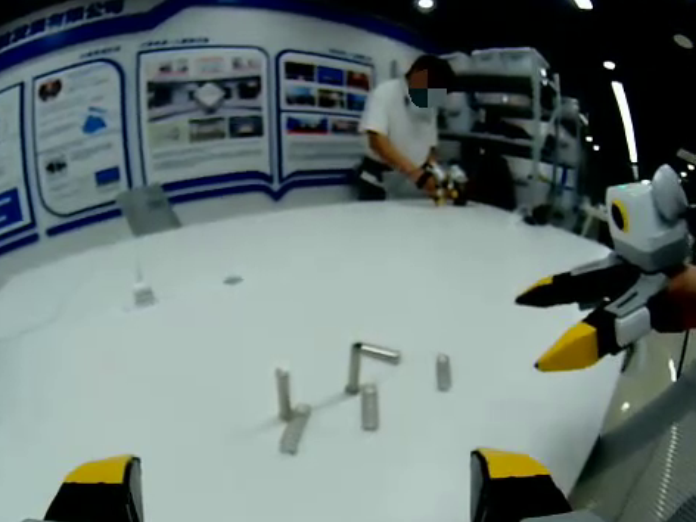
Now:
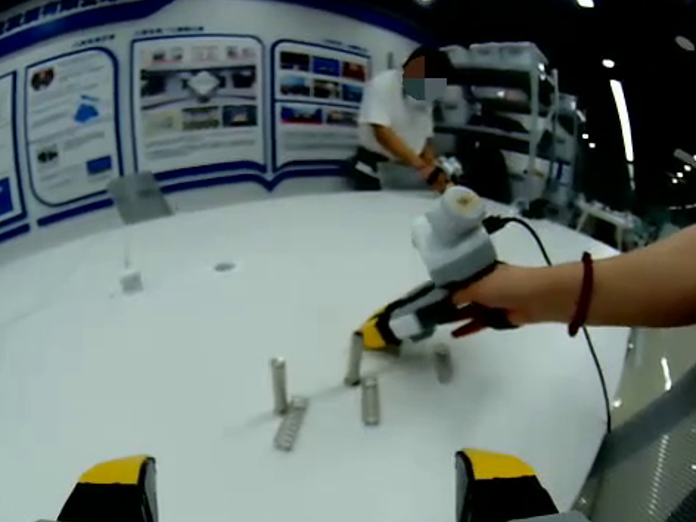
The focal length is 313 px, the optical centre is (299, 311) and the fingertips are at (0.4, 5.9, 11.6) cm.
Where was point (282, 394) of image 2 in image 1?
[286, 401]
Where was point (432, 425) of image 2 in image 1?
[432, 429]
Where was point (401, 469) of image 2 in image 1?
[399, 470]
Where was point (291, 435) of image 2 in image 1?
[295, 439]
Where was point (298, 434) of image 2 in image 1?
[302, 438]
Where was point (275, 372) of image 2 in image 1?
[279, 381]
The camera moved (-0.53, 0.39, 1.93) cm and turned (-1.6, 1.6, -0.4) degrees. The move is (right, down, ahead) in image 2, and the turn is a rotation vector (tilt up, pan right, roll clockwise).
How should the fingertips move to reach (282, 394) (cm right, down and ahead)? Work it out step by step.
In image 1: (286, 401)
Lens distortion: small
Without the rotation = (286, 401) rotated by (1.6, -1.6, 0.4) degrees = (277, 392)
Parallax in x = 277 - 282 = -5 px, too small to triangulate
Depth ≈ 25.8 cm
Right of the camera ≈ -1.5 cm
Down from the camera ≈ 7.1 cm
From the fingertips = (right, down, depth) - fingertips = (-1.5, 7.1, 25.8) - (0.4, 5.9, 11.6) = (-1.9, 1.2, 14.2) cm
Between the fingers? no
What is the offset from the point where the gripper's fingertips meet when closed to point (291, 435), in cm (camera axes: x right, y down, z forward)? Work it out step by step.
In image 1: (295, 439)
Lens distortion: small
Without the rotation = (295, 439) rotated by (1.6, -1.6, 0.4) degrees = (285, 429)
Parallax in x = 285 - 291 = -6 px, too small to triangulate
Depth ≈ 24.5 cm
Right of the camera ≈ -0.7 cm
Down from the camera ≈ 10.3 cm
From the fingertips = (right, down, depth) - fingertips = (-0.7, 10.3, 24.5) - (0.4, 5.9, 11.6) = (-1.1, 4.4, 12.9) cm
Between the fingers? no
